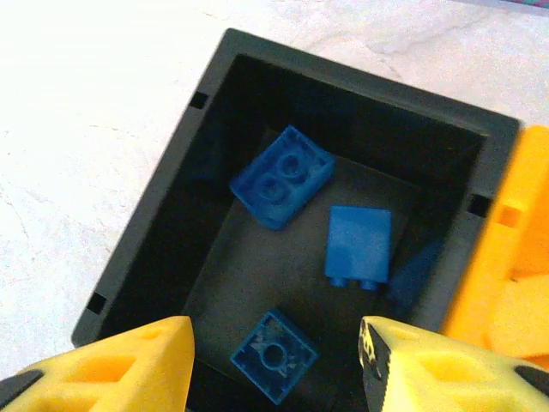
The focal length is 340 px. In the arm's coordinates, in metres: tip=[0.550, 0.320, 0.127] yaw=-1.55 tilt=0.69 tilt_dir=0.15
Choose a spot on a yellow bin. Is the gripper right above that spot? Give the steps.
Yellow bin: pixel (506, 257)
Going straight down, the gripper lands at: (295, 308)
Gap right in the image ≈ 0.074 m
Gap up in the image ≈ 0.020 m
Image right, in the arm's axes = (cos(yaw), sin(yaw)) = (cos(-1.55), sin(-1.55)) = (0.021, -1.000)
Image up, in the arm's axes = (-sin(yaw), cos(yaw)) = (1.000, 0.021)
Move = gap right * image right + gap up * image up = 0.074 * (0.021, -1.000) + 0.020 * (1.000, 0.021) = (0.022, -0.074) m
New position = tip + move = (0.550, 0.320) + (0.022, -0.074) = (0.572, 0.246) m
Distance to move = sqrt(0.022^2 + (-0.074)^2) = 0.077 m
Lined up (within 0.02 m)? 0.077 >= 0.02, so no
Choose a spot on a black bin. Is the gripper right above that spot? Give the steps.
Black bin: pixel (141, 223)
Going straight down, the gripper lands at: (295, 308)
Gap right in the image ≈ -0.055 m
Gap up in the image ≈ 0.037 m
Image right, in the arm's axes = (cos(yaw), sin(yaw)) = (cos(-1.55), sin(-1.55)) = (0.021, -1.000)
Image up, in the arm's axes = (-sin(yaw), cos(yaw)) = (1.000, 0.021)
Move = gap right * image right + gap up * image up = -0.055 * (0.021, -1.000) + 0.037 * (1.000, 0.021) = (0.036, 0.056) m
New position = tip + move = (0.550, 0.320) + (0.036, 0.056) = (0.586, 0.376) m
Distance to move = sqrt(0.036^2 + 0.056^2) = 0.067 m
Lined up (within 0.02 m)? 0.067 >= 0.02, so no
